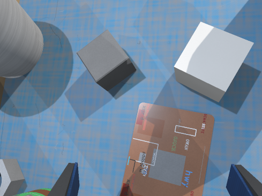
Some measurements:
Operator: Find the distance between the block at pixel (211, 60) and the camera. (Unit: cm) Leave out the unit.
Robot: 15.1
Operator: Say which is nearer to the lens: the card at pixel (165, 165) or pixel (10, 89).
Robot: card at pixel (165, 165)
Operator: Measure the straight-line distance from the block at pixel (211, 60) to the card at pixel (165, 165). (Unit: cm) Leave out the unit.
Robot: 7.8
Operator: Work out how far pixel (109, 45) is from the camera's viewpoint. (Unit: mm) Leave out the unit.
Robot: 173
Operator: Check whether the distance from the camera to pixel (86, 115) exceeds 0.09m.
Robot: yes
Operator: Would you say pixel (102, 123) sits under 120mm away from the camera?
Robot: no
